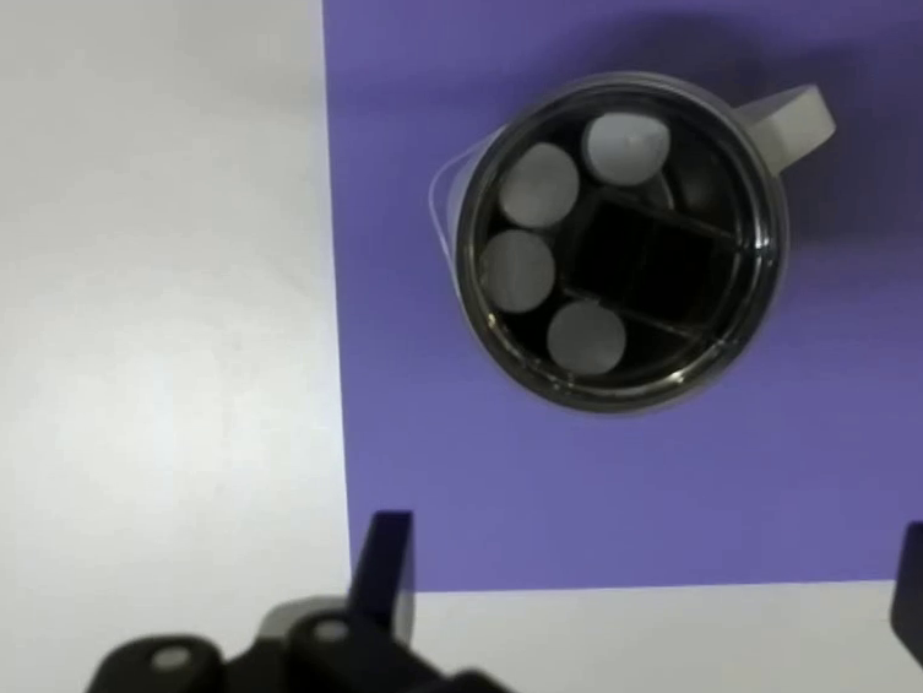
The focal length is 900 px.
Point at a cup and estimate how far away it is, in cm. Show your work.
Location: (609, 212)
Endpoints: (611, 411), (639, 72)
Apparent span = √((639 − 611)² + (411 − 72)²) = 340 px
Actual span ≈ 8.5 cm
Distance from the camera = focal length × actual span / apparent span = 900 × 8.5 / 340 = 22.5 cm
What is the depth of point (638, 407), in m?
0.242
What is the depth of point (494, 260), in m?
0.238
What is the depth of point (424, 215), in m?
0.318
